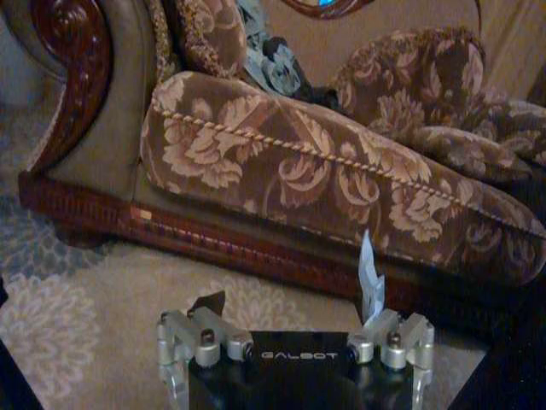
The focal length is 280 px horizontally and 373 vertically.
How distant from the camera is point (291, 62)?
1266mm

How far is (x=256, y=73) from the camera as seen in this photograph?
1091 mm

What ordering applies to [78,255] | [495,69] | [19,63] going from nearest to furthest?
[78,255] < [19,63] < [495,69]

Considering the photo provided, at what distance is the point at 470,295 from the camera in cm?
105.2

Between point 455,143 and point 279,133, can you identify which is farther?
point 455,143

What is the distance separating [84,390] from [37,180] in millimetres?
433

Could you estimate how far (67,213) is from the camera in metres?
0.751

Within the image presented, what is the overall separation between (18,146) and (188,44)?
0.818 metres

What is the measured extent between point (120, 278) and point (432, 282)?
3.403 feet

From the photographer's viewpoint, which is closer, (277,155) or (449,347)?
(277,155)

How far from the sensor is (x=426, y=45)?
1.355 metres

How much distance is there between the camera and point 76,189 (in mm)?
742

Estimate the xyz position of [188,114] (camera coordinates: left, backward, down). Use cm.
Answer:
(20.6, -64.7, -16.6)

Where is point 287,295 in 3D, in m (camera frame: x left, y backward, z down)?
(-0.038, -0.996, 0.231)

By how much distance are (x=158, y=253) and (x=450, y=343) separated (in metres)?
1.156

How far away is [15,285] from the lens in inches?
26.64

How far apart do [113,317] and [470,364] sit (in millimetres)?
1251

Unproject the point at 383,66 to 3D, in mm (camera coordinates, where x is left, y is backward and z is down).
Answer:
(-500, -1304, -504)

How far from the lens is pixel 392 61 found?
1319 millimetres

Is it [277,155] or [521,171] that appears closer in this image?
[277,155]

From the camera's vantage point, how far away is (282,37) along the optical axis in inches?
55.52

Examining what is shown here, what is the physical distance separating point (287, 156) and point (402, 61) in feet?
3.133

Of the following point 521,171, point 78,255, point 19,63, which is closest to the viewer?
point 78,255
